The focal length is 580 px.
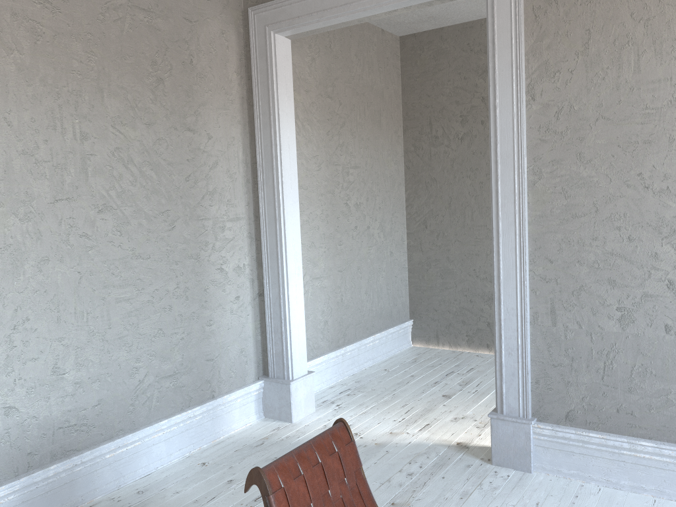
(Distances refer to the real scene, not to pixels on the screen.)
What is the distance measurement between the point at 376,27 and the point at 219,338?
349 cm

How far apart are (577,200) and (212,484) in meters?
2.57

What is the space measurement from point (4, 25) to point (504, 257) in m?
2.81

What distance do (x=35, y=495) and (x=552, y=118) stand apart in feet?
10.8

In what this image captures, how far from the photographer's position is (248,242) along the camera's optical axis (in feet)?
14.0

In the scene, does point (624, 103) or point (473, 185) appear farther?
point (473, 185)

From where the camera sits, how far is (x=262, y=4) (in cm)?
405

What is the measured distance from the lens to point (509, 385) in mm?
3358

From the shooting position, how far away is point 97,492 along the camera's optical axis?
10.6 feet

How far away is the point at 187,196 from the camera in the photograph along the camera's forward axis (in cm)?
378

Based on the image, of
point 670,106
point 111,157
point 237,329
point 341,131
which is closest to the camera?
point 670,106

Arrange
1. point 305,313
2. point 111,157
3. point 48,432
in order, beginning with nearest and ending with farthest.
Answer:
point 48,432 < point 111,157 < point 305,313

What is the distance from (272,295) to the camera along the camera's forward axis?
14.0 feet

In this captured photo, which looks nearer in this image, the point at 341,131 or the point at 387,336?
the point at 341,131

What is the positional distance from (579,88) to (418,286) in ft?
11.5

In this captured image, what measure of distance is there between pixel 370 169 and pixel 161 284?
265 centimetres

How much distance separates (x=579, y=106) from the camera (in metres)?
3.04

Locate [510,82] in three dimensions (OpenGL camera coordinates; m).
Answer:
(0.81, 0.94, -3.20)

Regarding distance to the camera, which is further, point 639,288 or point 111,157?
point 111,157

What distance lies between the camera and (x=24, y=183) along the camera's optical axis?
2912 millimetres

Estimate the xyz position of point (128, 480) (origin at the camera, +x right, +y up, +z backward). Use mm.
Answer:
(-1366, -1319, -3402)

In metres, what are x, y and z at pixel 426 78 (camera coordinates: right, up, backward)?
(0.65, 1.80, -6.02)

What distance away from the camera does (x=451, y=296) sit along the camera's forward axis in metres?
6.09
